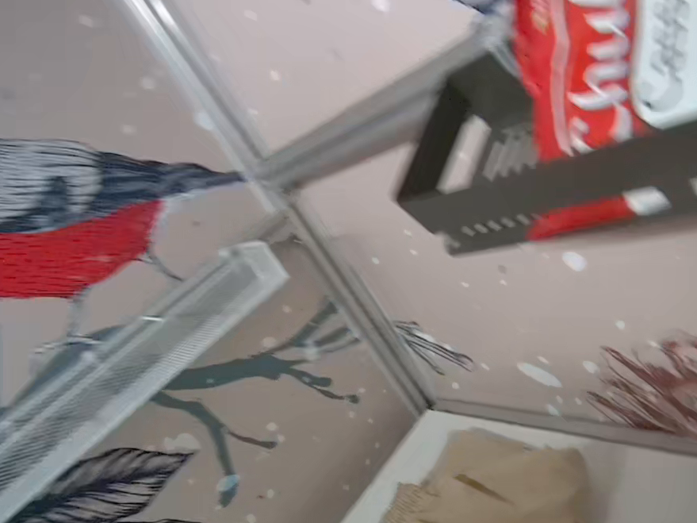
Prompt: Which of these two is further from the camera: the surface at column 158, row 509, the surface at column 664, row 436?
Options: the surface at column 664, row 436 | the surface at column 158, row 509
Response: the surface at column 158, row 509

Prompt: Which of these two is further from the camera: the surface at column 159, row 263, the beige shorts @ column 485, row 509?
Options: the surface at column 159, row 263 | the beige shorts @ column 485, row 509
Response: the surface at column 159, row 263

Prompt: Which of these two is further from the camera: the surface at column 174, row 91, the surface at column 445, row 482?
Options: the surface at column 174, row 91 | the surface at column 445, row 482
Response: the surface at column 174, row 91

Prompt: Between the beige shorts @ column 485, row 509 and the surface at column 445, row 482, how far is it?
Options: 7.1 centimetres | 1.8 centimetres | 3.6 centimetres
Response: 7.1 centimetres

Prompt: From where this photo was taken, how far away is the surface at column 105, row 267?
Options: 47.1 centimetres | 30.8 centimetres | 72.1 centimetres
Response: 72.1 centimetres

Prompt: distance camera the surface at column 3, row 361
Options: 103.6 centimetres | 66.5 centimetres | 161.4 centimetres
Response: 66.5 centimetres

